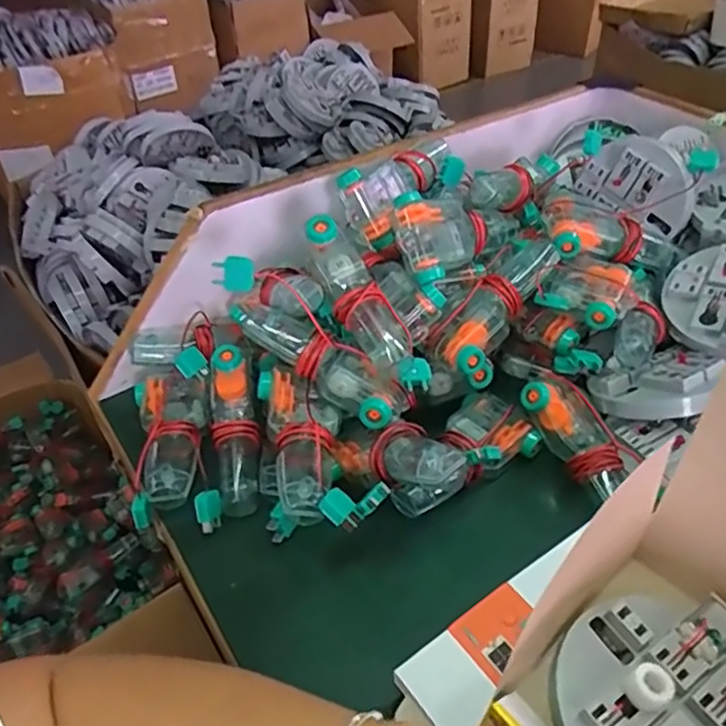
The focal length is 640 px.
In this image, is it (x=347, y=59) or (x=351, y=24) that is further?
(x=351, y=24)

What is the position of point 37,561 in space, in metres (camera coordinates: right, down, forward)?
(-0.481, 0.293, 0.947)

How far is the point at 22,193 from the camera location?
1.110 metres

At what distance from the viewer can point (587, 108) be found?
67.0 centimetres

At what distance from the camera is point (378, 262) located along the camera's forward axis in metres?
0.484

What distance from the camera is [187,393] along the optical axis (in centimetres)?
49.8

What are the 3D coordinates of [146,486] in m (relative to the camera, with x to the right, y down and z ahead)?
(-0.147, 0.084, 0.437)

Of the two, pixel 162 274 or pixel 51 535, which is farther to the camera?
pixel 51 535

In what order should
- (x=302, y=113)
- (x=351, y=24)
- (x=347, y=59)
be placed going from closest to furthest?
1. (x=302, y=113)
2. (x=347, y=59)
3. (x=351, y=24)

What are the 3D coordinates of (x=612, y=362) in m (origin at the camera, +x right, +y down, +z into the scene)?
(0.196, 0.000, 0.504)

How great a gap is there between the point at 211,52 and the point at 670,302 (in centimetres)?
212.5

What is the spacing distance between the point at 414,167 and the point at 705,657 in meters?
0.397

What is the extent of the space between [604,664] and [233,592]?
221 mm

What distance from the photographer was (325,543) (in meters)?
0.426

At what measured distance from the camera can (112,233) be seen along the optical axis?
82.4 centimetres

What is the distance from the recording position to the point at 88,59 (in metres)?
1.775

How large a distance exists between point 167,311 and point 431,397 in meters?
0.227

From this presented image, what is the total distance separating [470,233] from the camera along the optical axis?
1.591 feet

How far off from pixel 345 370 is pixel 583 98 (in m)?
0.435

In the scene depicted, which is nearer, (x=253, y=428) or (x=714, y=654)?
(x=714, y=654)

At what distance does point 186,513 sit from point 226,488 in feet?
0.105

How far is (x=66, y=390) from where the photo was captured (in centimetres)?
109.2

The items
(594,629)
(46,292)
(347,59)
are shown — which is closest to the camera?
(594,629)
